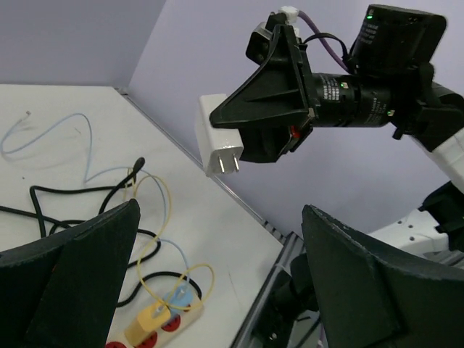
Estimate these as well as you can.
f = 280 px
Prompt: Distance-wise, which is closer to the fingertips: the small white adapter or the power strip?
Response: The small white adapter

